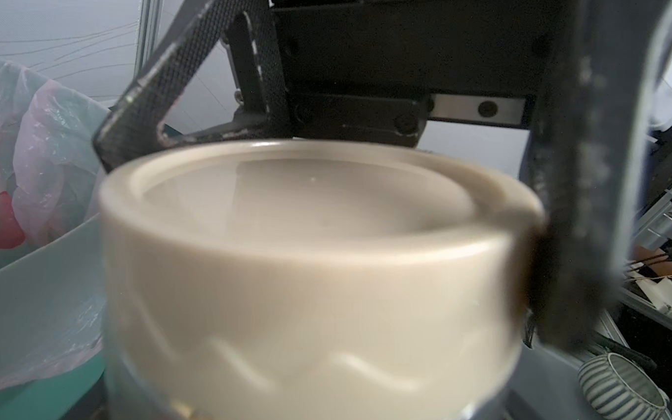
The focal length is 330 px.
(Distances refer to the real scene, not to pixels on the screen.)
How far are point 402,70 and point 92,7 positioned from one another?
777 mm

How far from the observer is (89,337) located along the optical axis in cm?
18.5

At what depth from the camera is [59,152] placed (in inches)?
10.06

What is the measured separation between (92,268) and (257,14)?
0.543 ft

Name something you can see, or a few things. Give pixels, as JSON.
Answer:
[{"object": "beige lid", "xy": [308, 247]}]

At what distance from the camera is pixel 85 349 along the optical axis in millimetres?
182

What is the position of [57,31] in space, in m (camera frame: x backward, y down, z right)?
(-0.539, -0.316, -0.530)

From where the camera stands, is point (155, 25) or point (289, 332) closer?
point (289, 332)

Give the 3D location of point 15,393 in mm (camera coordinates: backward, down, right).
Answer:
(-192, 106, -197)

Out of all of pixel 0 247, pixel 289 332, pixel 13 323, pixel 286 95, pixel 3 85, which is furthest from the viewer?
pixel 0 247

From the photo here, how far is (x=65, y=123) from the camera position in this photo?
0.25 meters

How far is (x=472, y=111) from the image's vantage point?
0.11 meters

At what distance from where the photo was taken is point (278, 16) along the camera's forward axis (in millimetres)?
114

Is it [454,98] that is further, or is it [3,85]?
[3,85]

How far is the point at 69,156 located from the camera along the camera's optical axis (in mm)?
258

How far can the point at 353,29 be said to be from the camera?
0.11m

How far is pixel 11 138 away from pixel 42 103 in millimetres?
41
